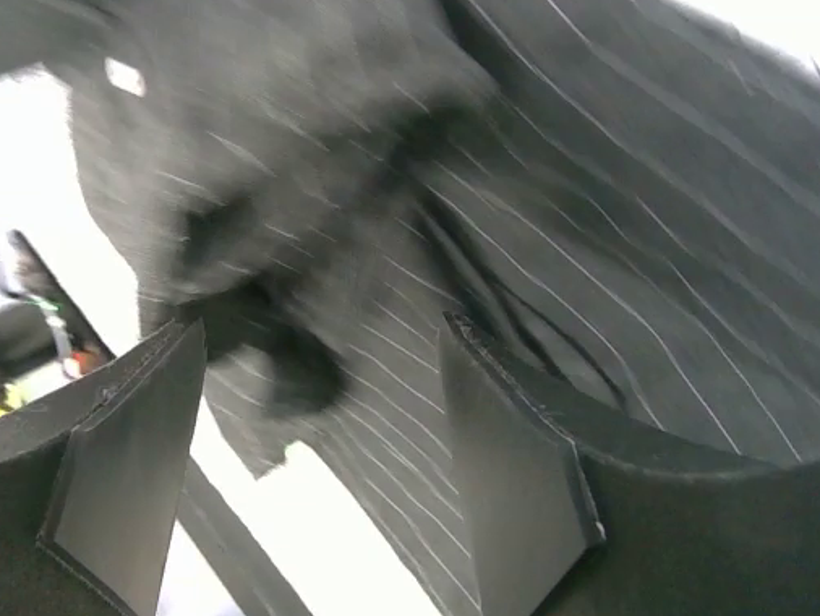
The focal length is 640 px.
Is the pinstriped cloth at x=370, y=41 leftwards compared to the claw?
No
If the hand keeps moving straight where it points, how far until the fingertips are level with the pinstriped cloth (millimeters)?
Ignoring sideways offset, the pinstriped cloth is ahead of the fingertips along the tool axis by 67 mm.
